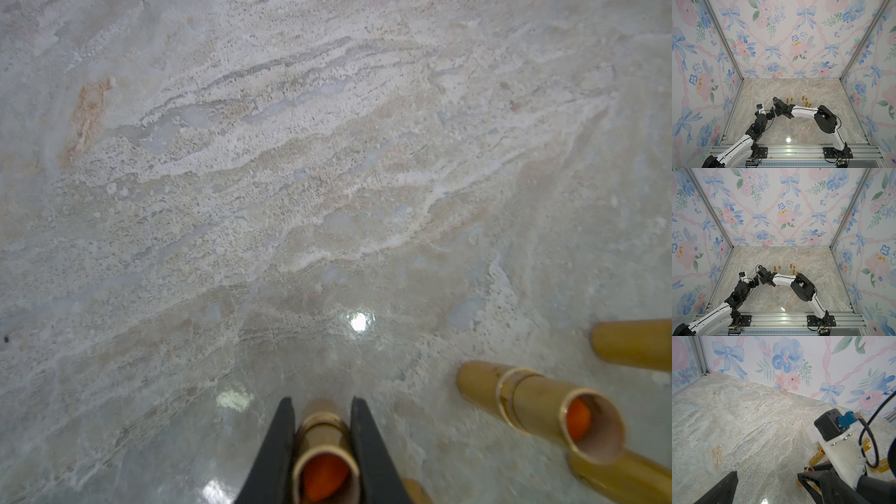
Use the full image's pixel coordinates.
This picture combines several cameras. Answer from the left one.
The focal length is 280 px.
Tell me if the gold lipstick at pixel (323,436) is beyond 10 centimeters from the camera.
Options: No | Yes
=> No
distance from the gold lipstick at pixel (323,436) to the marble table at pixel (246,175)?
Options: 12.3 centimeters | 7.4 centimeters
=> 12.3 centimeters
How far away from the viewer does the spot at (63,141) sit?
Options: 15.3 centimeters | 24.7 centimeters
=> 15.3 centimeters
